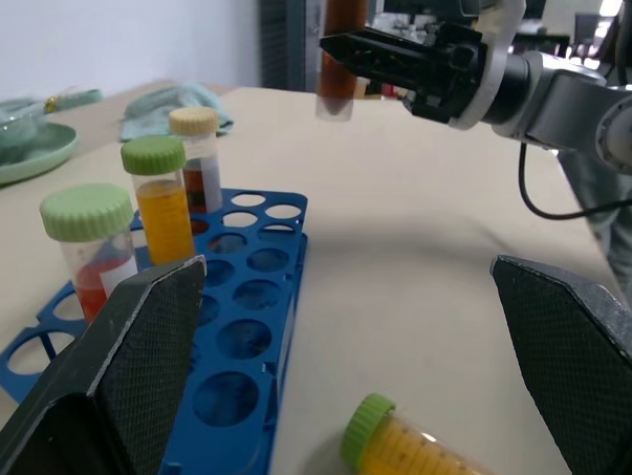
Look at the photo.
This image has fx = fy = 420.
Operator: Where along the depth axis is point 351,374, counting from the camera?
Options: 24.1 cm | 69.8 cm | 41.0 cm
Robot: 24.1 cm
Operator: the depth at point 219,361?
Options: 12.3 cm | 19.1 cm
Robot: 19.1 cm
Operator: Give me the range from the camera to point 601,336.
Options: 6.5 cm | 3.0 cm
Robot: 6.5 cm
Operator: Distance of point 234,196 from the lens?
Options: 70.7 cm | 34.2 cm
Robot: 34.2 cm
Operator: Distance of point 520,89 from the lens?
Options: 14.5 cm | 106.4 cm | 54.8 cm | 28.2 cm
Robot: 28.2 cm
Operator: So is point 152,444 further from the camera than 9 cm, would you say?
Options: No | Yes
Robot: No
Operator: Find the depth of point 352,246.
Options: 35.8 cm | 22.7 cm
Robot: 35.8 cm
